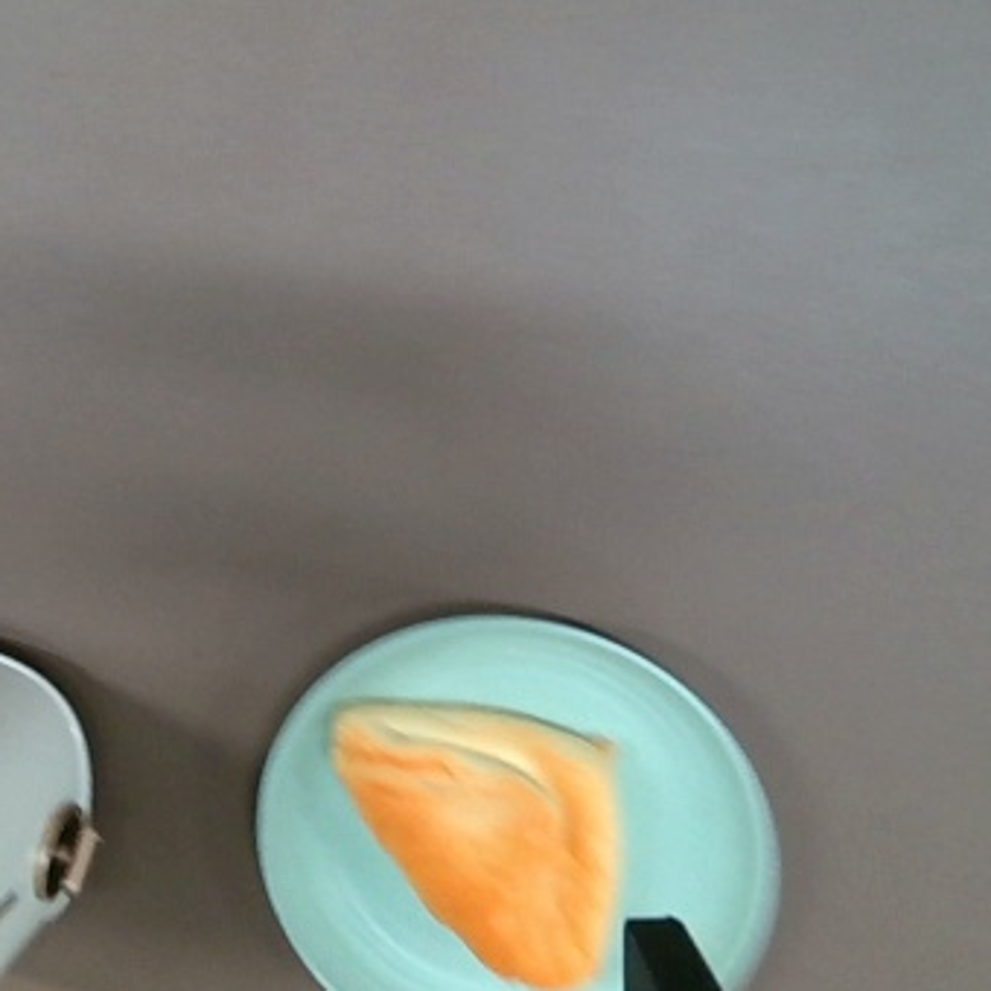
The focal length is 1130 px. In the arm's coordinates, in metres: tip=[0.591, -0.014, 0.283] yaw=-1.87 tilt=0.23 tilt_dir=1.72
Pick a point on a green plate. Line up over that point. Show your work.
Green plate: at (695, 811)
Spot straight below the gripper: (505, 500)
Error right in the image ~ 0.075 m
Error up in the image ~ -0.120 m
Image right, in the arm's axes = (cos(yaw), sin(yaw)) = (cos(-1.87), sin(-1.87)) = (-0.295, -0.956)
Image up, in the arm's axes = (-sin(yaw), cos(yaw)) = (0.956, -0.295)
Move = error right * image right + error up * image up = 0.075 * (-0.295, -0.956) + (-0.120) * (0.956, -0.295) = (-0.137, -0.036) m
New position = tip + move = (0.591, -0.014) + (-0.137, -0.036) = (0.454, -0.050) m
Distance to move = sqrt((-0.137)**2 + (-0.036)**2) = 0.142 m
Lined up before moving (within 0.02 m)? 0.142 >= 0.02, so no
